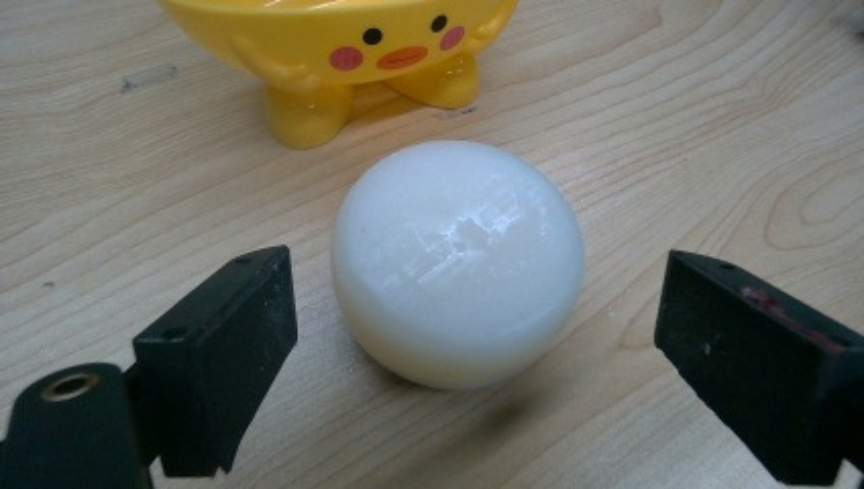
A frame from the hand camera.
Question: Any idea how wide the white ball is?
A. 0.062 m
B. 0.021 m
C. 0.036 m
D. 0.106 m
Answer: A. 0.062 m

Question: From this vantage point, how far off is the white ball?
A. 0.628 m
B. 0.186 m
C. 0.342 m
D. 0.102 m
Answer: D. 0.102 m

